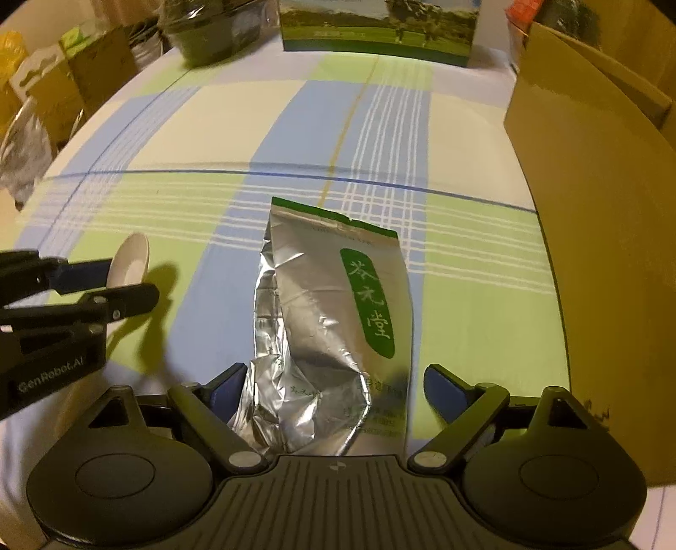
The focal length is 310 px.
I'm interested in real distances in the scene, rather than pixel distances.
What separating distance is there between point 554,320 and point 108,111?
0.602 m

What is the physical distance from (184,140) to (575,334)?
369 millimetres

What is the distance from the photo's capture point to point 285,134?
25.9 centimetres

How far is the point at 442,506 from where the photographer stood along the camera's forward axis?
0.143 feet

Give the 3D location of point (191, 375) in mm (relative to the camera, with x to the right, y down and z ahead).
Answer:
(-82, 46, 161)

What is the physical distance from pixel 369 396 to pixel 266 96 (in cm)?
33.3

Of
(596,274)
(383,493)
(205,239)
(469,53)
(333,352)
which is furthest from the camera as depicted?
(469,53)

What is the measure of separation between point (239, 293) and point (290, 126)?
176 mm

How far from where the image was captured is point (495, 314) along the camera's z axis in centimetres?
17.5

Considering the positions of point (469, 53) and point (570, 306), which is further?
point (469, 53)

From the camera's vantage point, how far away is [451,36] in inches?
11.88

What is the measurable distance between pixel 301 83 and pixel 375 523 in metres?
0.392

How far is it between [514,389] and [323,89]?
1.102ft

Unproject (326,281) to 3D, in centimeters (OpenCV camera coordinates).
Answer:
(-0.4, -0.5, 13.1)

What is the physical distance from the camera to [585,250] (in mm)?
145

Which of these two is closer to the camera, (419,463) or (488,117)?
(419,463)

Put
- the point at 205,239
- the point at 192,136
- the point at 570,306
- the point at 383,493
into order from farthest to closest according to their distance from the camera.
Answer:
the point at 192,136
the point at 205,239
the point at 570,306
the point at 383,493

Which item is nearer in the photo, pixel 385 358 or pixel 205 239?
pixel 385 358

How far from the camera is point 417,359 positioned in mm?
164

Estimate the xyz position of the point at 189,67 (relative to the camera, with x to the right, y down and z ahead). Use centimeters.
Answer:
(-23.7, -36.3, 37.2)

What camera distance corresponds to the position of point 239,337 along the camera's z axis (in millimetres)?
172

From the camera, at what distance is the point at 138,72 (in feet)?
2.944

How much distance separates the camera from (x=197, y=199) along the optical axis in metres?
0.226
